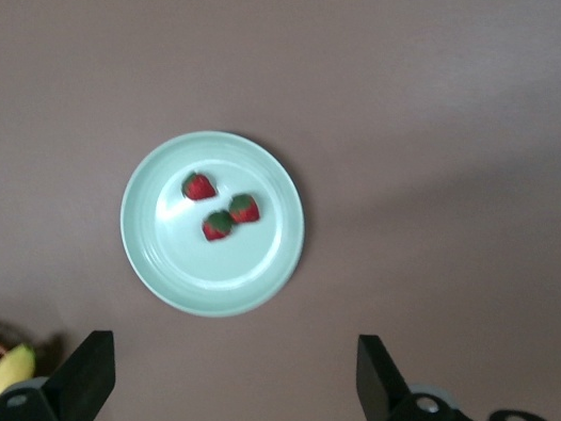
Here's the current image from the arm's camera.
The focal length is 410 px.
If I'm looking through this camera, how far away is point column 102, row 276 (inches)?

About 18.8 in

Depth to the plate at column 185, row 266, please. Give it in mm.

About 467 mm

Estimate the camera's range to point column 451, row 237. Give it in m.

About 0.454 m

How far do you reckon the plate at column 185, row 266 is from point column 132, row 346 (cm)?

About 12.1 cm

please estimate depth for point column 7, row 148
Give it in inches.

About 18.3 in

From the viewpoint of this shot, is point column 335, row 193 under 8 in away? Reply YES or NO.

NO

